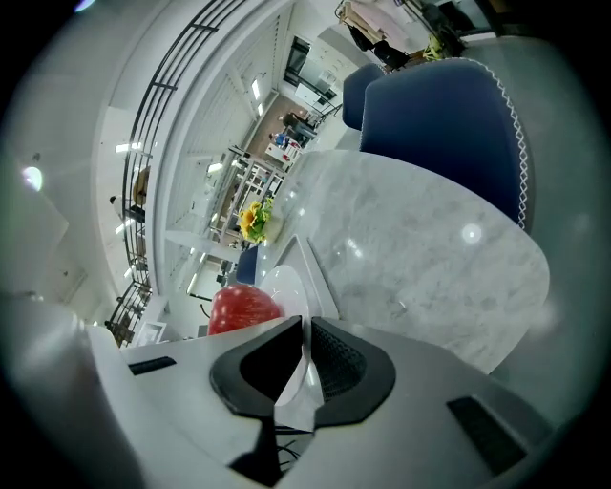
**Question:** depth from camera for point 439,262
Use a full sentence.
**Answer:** Point 439,262 is at a depth of 120 mm.

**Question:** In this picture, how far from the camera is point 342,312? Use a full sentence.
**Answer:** Point 342,312 lies at roughly 207 mm from the camera.

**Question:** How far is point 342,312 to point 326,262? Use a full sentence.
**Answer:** The direct distance between point 342,312 and point 326,262 works out to 104 mm.

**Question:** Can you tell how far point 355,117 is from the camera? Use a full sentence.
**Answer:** The distance between the lens and point 355,117 is 545 mm.

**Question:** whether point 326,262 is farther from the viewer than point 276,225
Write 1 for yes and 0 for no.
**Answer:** 0

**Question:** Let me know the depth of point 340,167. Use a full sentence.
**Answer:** The camera sees point 340,167 at a depth of 366 mm.

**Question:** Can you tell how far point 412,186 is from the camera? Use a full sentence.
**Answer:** From the viewpoint of this photo, point 412,186 is 169 mm away.

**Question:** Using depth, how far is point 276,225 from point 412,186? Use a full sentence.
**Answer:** The real-world distance between point 276,225 and point 412,186 is approximately 503 mm.

